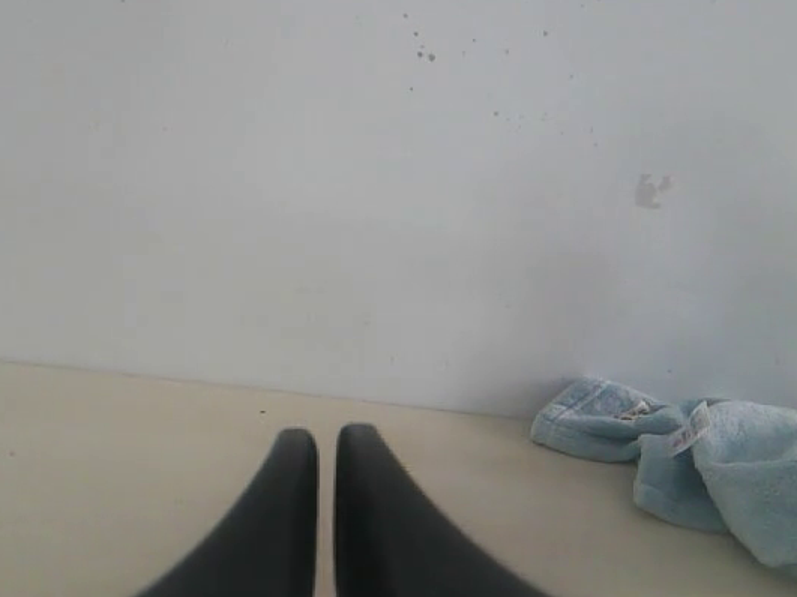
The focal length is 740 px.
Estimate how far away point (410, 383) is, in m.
0.73
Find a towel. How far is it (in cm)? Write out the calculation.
Pixel: (724, 464)
Endpoints: (663, 517), (715, 399)
Apparent span = √((715 - 663)² + (517 - 399)²) = 129 px
Actual span ≈ 10.0 cm
Distance = focal length · actual span / apparent span = 740 · 10.0 / 129 = 57.4 cm
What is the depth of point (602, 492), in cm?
60.9
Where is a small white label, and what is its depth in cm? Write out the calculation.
Pixel: (680, 440)
Endpoints: (670, 451), (707, 414)
Apparent span = √((707 - 670)² + (451 - 414)²) = 52 px
Actual span ≈ 4.1 cm
Distance = focal length · actual span / apparent span = 740 · 4.1 / 52 = 58.3 cm
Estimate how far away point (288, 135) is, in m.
0.65
